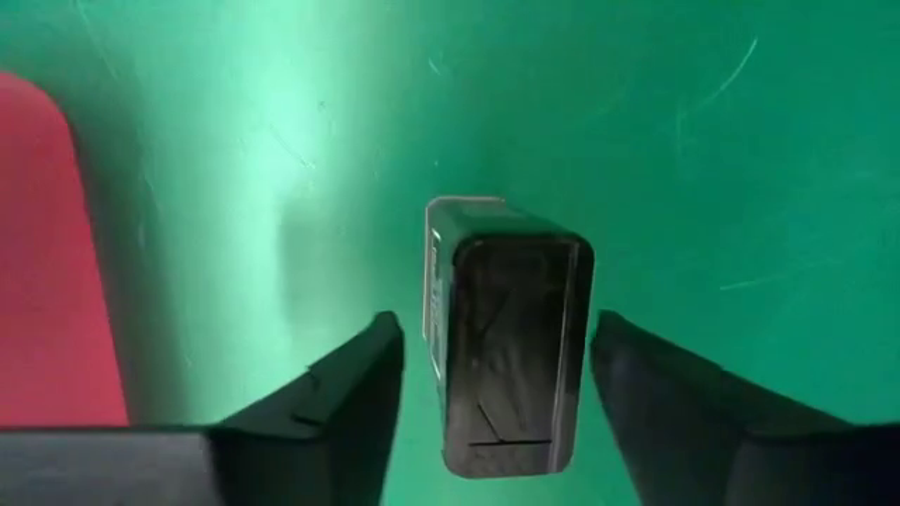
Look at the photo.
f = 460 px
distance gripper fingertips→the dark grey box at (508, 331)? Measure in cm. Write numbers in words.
Two centimetres
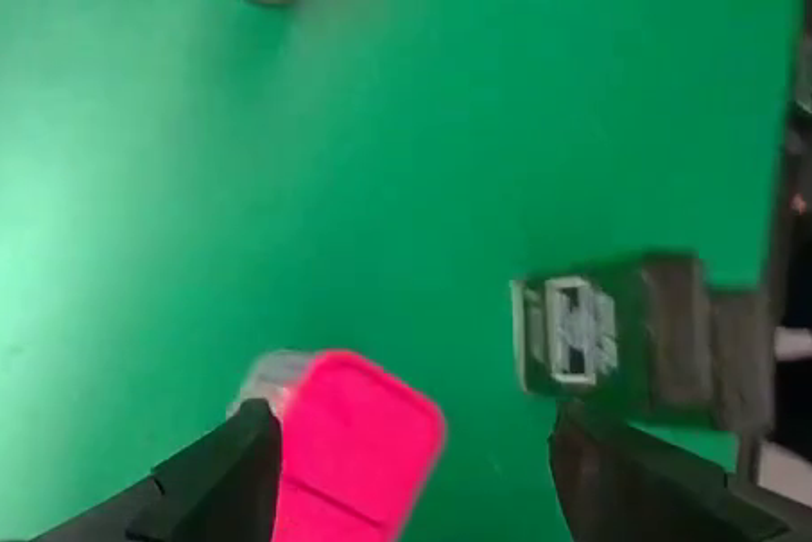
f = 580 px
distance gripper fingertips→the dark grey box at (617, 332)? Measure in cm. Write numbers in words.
Fifteen centimetres
